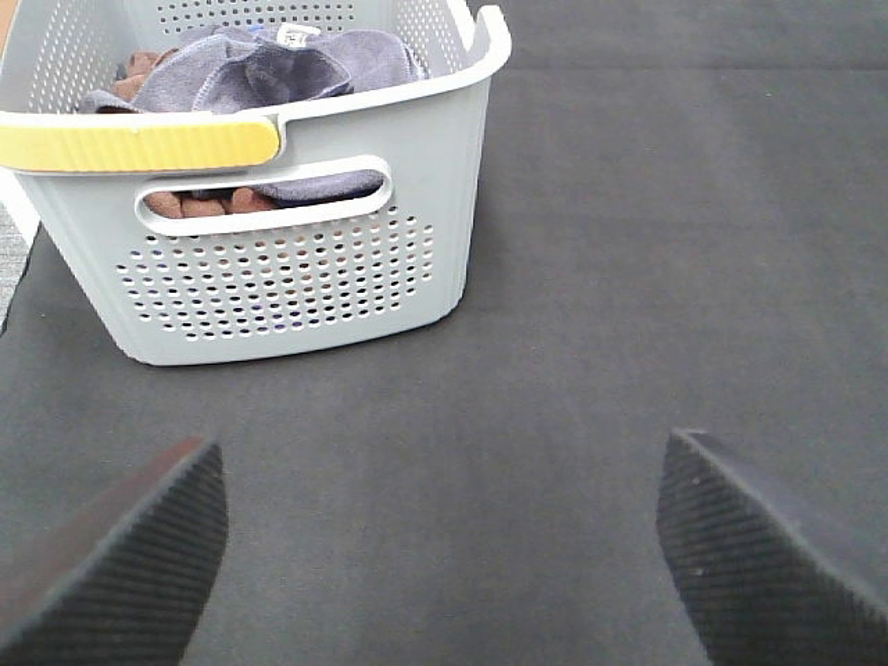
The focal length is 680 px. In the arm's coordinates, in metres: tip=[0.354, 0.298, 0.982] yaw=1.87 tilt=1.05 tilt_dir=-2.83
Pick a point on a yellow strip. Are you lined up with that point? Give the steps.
Yellow strip: at (140, 139)
Going straight down, the gripper lands: below the picture
Offset right in the picture ≈ -0.124 m
Offset up in the picture ≈ 0.184 m
Picture right, in the arm's axes = (cos(yaw), sin(yaw)) = (cos(1.87), sin(1.87)) = (-0.295, 0.956)
Picture up, in the arm's axes = (-sin(yaw), cos(yaw)) = (-0.956, -0.295)
Move = offset right * picture right + offset up * picture up = -0.124 * (-0.295, 0.956) + 0.184 * (-0.956, -0.295) = (-0.139, -0.173) m
Goal = tip + move = (0.354, 0.298) + (-0.139, -0.173) = (0.215, 0.125) m
Distance to move = sqrt((-0.139)^2 + (-0.173)^2) = 0.222 m
Lined up (within 0.02 m)? 0.222 >= 0.02, so no
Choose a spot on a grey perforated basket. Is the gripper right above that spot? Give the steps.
Grey perforated basket: at (293, 278)
Going straight down, the gripper lands: below the picture
Offset right in the picture ≈ -0.080 m
Offset up in the picture ≈ 0.201 m
Picture right, in the arm's axes = (cos(yaw), sin(yaw)) = (cos(1.87), sin(1.87)) = (-0.295, 0.956)
Picture up, in the arm's axes = (-sin(yaw), cos(yaw)) = (-0.956, -0.295)
Move = offset right * picture right + offset up * picture up = -0.080 * (-0.295, 0.956) + 0.201 * (-0.956, -0.295) = (-0.169, -0.136) m
Goal = tip + move = (0.354, 0.298) + (-0.169, -0.136) = (0.185, 0.162) m
Distance to move = sqrt((-0.169)^2 + (-0.136)^2) = 0.217 m
Lined up (within 0.02 m)? 0.217 >= 0.02, so no
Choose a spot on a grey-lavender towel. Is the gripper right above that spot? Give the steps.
Grey-lavender towel: at (265, 71)
Going straight down, the gripper lands: below the picture
Offset right in the picture ≈ -0.121 m
Offset up in the picture ≈ 0.378 m
Picture right, in the arm's axes = (cos(yaw), sin(yaw)) = (cos(1.87), sin(1.87)) = (-0.295, 0.956)
Picture up, in the arm's axes = (-sin(yaw), cos(yaw)) = (-0.956, -0.295)
Move = offset right * picture right + offset up * picture up = -0.121 * (-0.295, 0.956) + 0.378 * (-0.956, -0.295) = (-0.326, -0.227) m
Goal = tip + move = (0.354, 0.298) + (-0.326, -0.227) = (0.028, 0.071) m
Distance to move = sqrt((-0.326)^2 + (-0.227)^2) = 0.397 m
Lined up (within 0.02 m)? 0.397 >= 0.02, so no
